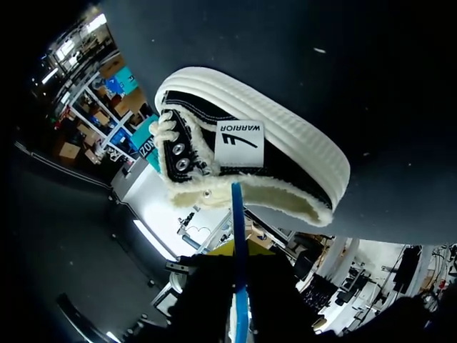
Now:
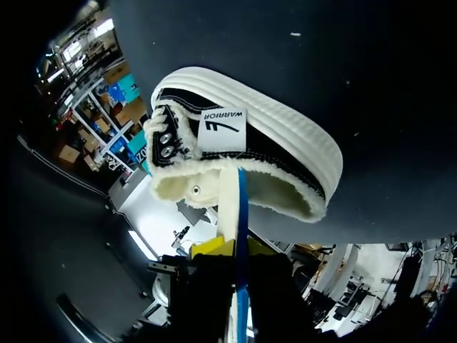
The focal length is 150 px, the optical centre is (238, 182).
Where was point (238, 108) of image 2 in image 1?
[255, 122]
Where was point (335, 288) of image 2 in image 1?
[337, 273]
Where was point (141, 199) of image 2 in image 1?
[144, 188]
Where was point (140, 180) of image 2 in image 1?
[142, 169]
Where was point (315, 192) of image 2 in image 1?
[325, 205]
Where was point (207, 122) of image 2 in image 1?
[224, 135]
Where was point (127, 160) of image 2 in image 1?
[128, 150]
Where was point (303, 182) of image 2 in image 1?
[314, 197]
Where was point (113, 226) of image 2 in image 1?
[118, 218]
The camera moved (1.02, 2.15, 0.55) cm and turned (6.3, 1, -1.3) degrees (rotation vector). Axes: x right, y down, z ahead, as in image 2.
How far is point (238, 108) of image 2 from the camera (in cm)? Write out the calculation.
Match in image 1: (255, 122)
Lens distortion: too large to triangulate
Depth by eye ≈ 9.8 cm
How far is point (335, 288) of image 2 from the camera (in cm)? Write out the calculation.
Match in image 1: (337, 273)
Lens distortion: too large to triangulate
Depth by eye ≈ 108.3 cm
